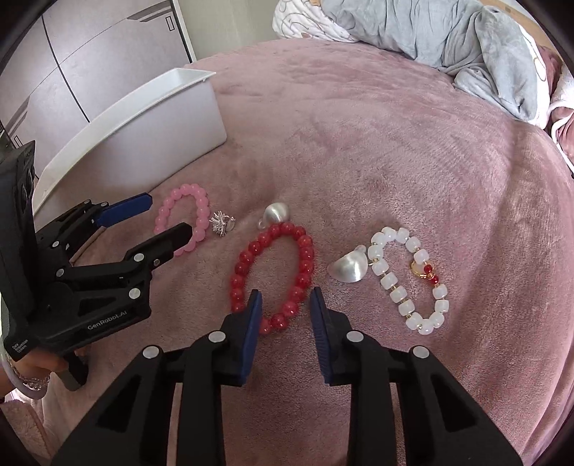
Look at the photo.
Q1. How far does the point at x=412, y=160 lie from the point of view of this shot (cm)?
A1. It's about 18.1 centimeters away.

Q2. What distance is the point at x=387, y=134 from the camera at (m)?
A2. I'd estimate 0.212 meters.

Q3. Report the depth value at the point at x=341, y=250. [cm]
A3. Close to 14.3 centimeters.

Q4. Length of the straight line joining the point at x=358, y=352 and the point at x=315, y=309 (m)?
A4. Just about 0.036 meters.

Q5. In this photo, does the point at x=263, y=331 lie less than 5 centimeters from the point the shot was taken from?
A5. no

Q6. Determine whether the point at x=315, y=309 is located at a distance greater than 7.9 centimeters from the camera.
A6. yes

